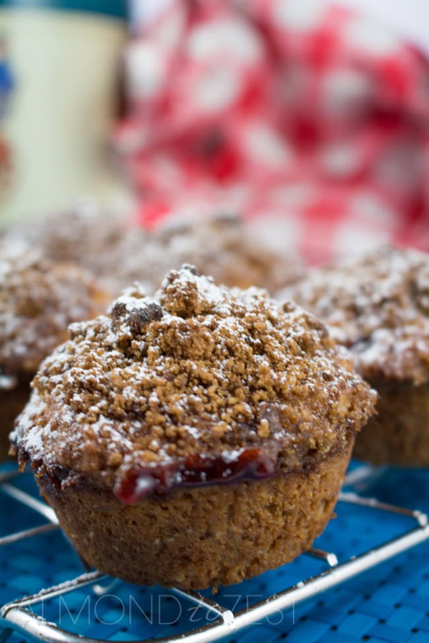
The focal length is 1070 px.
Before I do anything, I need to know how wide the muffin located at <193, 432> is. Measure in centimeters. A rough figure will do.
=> 8
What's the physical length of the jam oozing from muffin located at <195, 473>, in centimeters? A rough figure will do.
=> 3
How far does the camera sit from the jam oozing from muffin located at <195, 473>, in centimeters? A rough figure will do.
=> 22
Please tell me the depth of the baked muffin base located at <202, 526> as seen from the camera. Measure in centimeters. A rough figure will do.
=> 23
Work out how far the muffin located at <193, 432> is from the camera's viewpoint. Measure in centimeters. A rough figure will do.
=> 23
